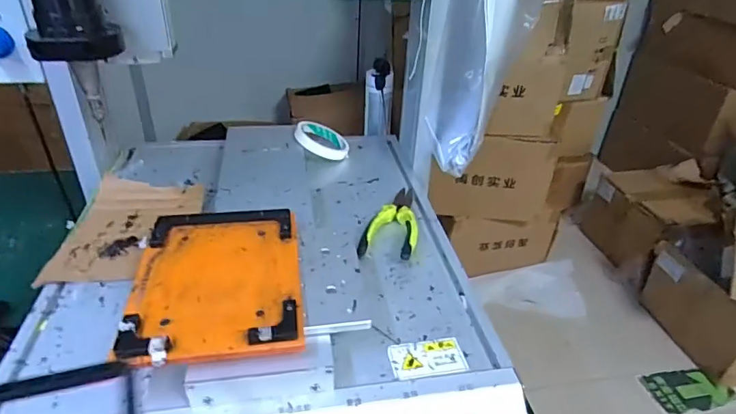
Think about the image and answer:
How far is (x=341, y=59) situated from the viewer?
2221 millimetres

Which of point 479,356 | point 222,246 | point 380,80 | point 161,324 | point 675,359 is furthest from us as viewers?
point 675,359

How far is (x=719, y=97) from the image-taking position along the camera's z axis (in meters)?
2.012

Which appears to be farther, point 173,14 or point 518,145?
point 173,14

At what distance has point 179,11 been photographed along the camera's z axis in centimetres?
194.4

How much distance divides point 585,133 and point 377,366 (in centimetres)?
191.9

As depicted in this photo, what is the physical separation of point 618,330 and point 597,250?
41.9 cm

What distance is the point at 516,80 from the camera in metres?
1.475

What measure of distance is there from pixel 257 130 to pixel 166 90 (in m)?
1.596

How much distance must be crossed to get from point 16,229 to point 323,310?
0.655 metres

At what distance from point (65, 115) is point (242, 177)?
9.25 inches

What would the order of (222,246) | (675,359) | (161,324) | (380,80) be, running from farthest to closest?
(675,359), (380,80), (222,246), (161,324)

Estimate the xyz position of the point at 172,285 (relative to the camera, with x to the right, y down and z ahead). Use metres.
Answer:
(-0.183, 0.074, 0.448)

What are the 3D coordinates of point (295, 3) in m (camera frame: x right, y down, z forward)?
(-0.312, -0.872, 2.053)

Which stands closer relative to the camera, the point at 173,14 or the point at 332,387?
the point at 332,387

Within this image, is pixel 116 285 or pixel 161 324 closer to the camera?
pixel 161 324

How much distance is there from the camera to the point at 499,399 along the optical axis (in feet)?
1.386

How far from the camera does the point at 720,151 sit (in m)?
2.034

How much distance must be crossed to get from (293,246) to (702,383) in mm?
1551

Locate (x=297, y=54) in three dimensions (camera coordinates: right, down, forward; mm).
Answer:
(-322, -696, 2181)

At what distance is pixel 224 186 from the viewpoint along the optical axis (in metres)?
0.635

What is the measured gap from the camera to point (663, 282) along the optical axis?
1.651 metres

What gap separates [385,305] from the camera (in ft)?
1.666
